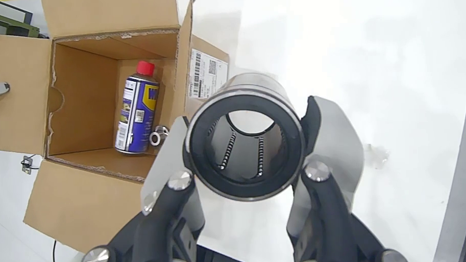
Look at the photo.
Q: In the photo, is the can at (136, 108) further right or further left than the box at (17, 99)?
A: right
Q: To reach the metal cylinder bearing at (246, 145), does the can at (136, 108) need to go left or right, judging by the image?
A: right
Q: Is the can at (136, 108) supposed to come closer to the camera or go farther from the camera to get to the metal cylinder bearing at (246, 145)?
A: closer
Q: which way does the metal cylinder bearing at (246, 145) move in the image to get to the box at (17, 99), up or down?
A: up
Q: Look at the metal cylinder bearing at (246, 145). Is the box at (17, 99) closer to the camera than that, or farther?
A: farther
